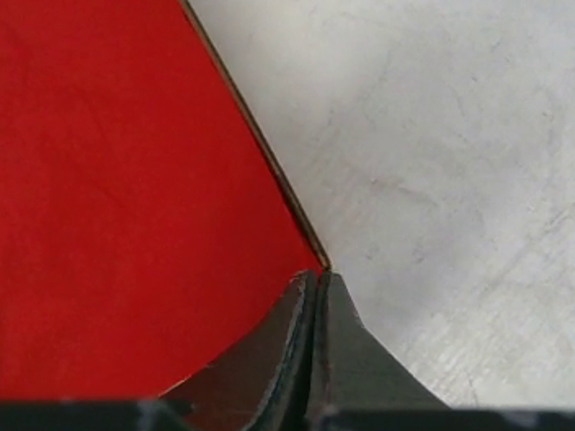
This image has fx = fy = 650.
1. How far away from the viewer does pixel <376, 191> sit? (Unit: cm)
23 centimeters, roughly.
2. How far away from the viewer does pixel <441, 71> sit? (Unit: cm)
22 centimeters, roughly.
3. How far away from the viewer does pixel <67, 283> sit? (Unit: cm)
18 centimeters, roughly.
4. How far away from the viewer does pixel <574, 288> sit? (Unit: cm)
23 centimeters, roughly.
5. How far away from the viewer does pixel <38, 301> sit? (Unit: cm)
18 centimeters, roughly.
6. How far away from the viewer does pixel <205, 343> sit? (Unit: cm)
18 centimeters, roughly.
